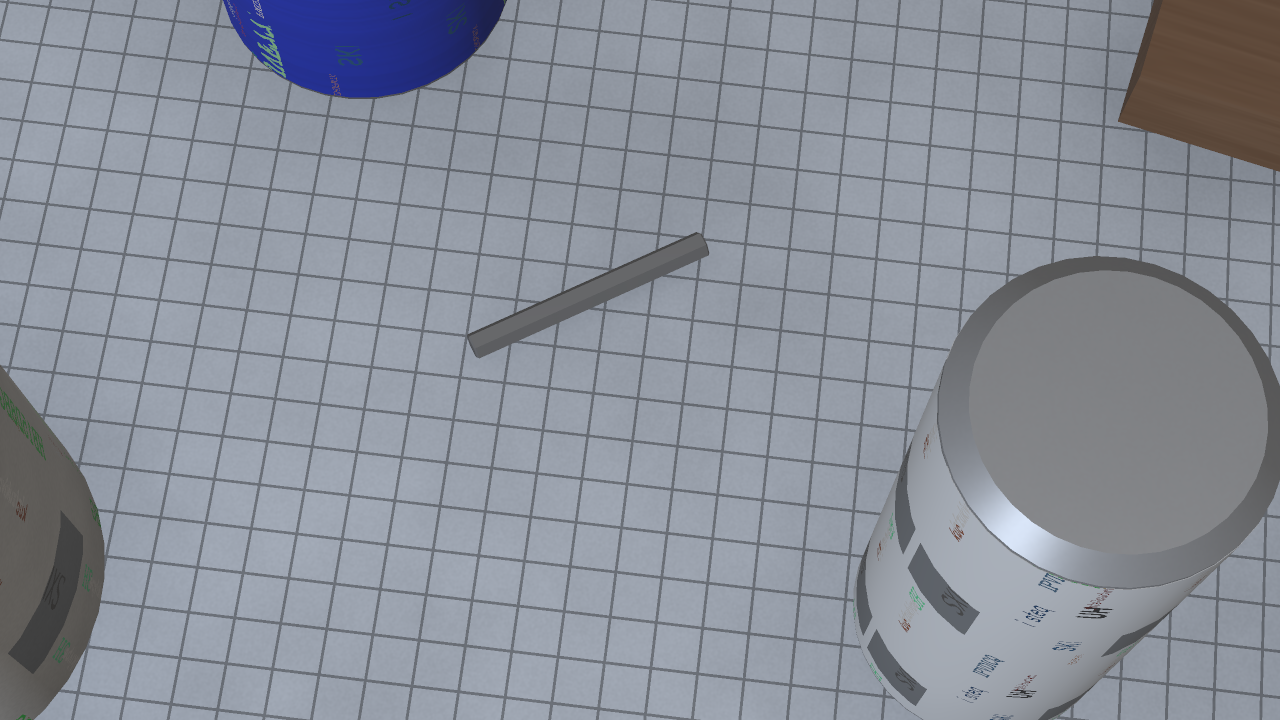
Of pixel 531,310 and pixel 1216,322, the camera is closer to pixel 1216,322.
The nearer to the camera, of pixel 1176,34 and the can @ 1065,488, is the can @ 1065,488.
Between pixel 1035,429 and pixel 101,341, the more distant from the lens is pixel 101,341.
